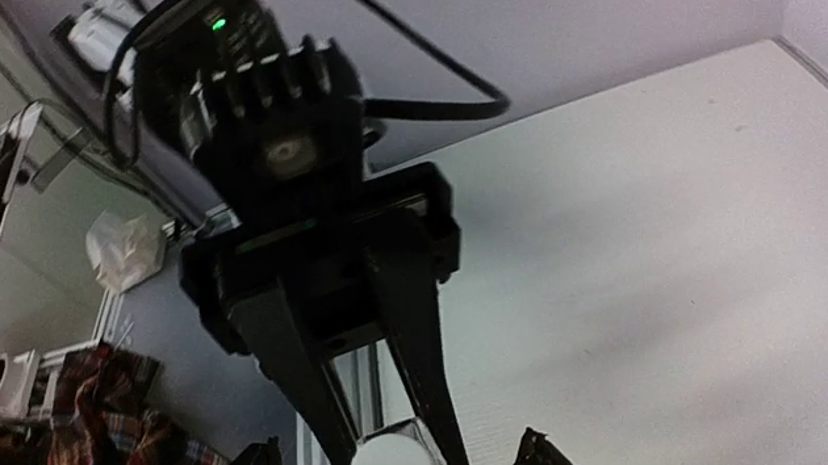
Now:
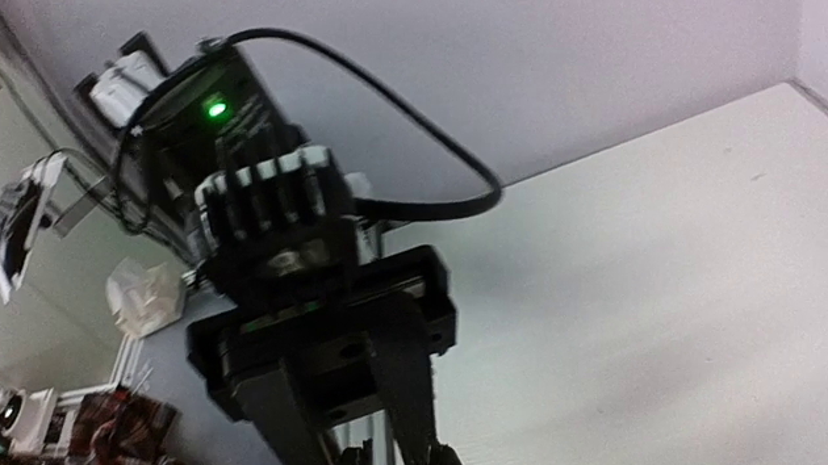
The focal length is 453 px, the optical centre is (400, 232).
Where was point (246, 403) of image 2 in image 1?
[241, 328]
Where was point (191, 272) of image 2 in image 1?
[171, 221]
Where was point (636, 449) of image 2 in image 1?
[625, 391]
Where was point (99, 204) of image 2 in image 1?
[77, 156]
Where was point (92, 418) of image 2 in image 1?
[75, 375]
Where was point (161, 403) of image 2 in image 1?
[143, 357]
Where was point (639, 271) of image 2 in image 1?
[625, 214]
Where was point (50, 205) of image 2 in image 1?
[27, 160]
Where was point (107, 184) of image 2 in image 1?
[85, 135]
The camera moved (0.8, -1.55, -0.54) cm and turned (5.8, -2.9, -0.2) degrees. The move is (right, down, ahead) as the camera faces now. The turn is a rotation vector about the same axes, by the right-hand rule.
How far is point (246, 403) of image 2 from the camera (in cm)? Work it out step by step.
In image 1: (241, 328)
Lens distortion: too large to triangulate
Depth by eye ≈ 13.5 cm
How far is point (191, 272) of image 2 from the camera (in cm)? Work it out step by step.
In image 1: (171, 221)
Lens distortion: too large to triangulate
Depth by eye ≈ 78.5 cm
